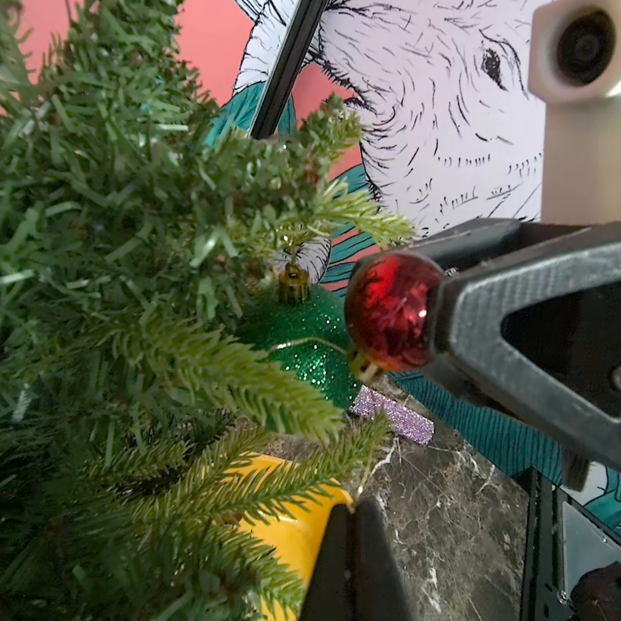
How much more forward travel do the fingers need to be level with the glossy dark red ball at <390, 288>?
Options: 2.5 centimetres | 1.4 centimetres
2.5 centimetres
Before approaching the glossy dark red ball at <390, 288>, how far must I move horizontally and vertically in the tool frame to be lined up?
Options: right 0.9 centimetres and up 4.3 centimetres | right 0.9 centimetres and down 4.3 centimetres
right 0.9 centimetres and up 4.3 centimetres
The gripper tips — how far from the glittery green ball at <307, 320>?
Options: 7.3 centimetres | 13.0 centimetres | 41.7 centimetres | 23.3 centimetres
7.3 centimetres
